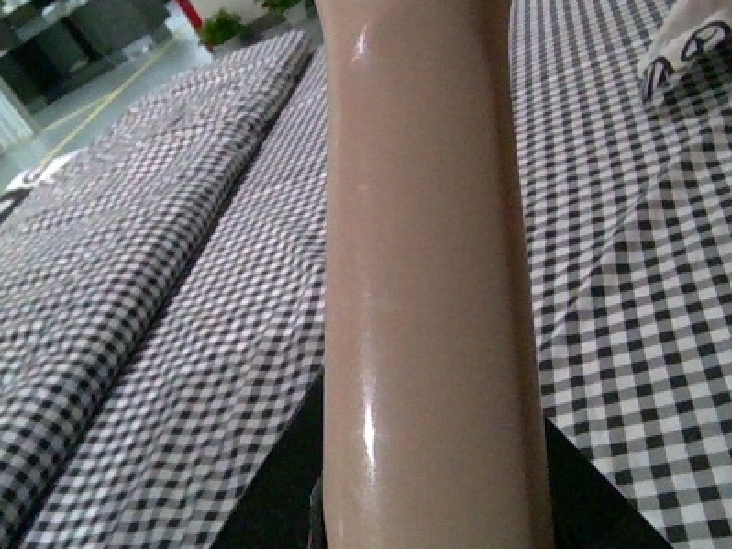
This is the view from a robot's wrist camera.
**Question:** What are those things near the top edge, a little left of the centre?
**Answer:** They are green leafy plants.

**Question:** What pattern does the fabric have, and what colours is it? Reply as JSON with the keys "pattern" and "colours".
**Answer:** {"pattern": "checked", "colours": ["black", "white"]}

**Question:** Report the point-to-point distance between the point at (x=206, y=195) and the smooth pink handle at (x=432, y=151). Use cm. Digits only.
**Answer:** 110

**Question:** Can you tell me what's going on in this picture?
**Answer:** A smooth, glossy tan object fills the middle of the view in front of black-and-white checked fabric, with some green plants and a floor visible in the background.

